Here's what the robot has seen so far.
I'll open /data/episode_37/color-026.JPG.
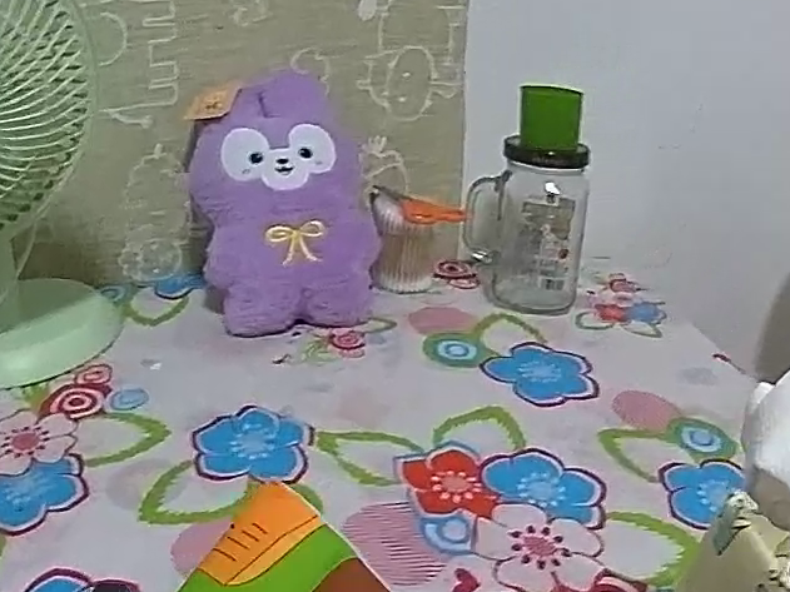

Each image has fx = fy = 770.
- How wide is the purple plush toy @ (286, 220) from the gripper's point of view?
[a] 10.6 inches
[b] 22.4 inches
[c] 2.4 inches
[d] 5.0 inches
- d
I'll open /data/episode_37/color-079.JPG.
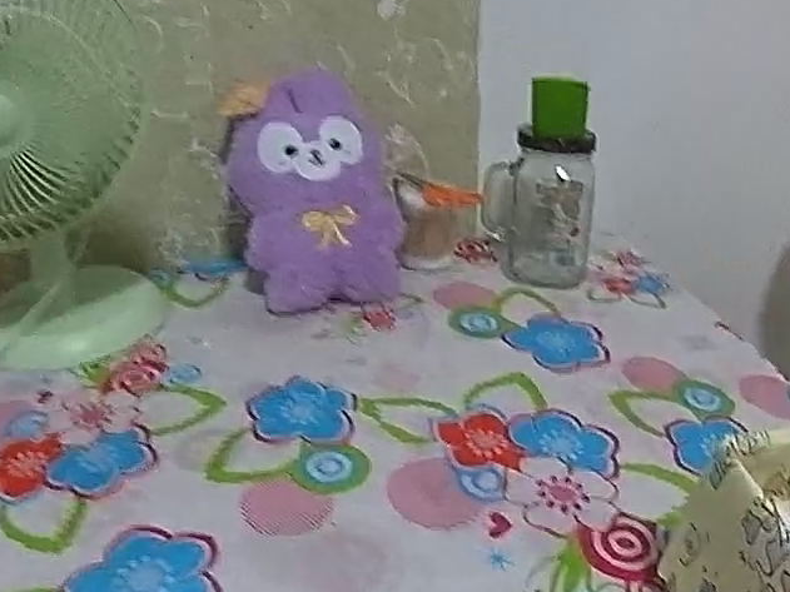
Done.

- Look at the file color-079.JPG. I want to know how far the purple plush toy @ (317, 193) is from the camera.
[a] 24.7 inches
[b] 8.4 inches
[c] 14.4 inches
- a
